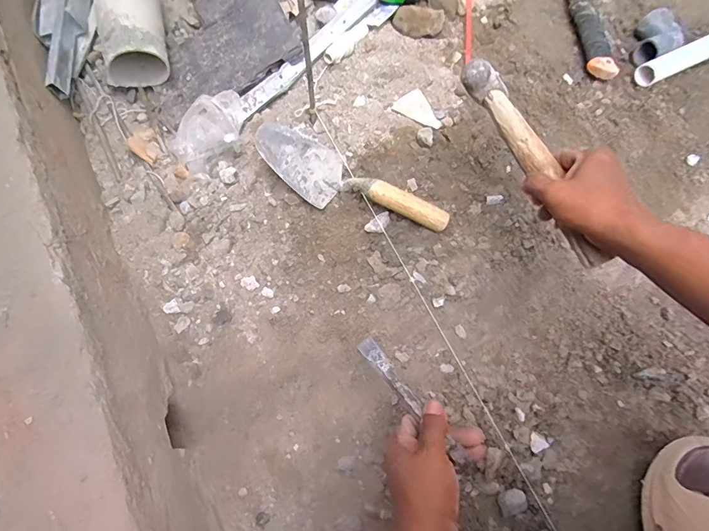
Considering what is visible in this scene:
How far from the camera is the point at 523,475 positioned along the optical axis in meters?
0.486

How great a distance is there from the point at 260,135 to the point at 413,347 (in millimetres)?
351

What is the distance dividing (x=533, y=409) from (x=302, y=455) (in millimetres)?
292

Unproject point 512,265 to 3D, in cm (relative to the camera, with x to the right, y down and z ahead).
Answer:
(21.7, 0.0, 59.5)

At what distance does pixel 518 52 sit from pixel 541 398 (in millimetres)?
529

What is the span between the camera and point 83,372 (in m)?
0.358

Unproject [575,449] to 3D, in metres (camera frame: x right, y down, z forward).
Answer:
(0.257, 0.215, 0.508)

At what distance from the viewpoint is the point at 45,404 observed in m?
0.346

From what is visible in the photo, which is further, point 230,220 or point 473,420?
point 230,220

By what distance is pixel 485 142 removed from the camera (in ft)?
2.086

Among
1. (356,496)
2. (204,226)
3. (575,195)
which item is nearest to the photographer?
(575,195)

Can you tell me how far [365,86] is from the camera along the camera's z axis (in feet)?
2.154

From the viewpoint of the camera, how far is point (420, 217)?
1.891 ft

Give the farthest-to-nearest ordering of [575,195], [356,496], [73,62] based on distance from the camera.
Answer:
[73,62], [356,496], [575,195]

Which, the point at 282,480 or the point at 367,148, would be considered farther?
the point at 367,148

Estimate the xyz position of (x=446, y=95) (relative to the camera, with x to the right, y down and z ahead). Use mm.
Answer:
(141, -265, 660)

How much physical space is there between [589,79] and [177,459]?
76.7 cm

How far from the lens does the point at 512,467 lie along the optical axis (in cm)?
49.5

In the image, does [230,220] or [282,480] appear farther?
[230,220]

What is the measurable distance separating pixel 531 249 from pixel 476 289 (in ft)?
0.321

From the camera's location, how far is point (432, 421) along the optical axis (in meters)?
0.414

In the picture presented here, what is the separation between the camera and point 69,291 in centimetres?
38.0

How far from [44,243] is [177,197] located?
205 millimetres
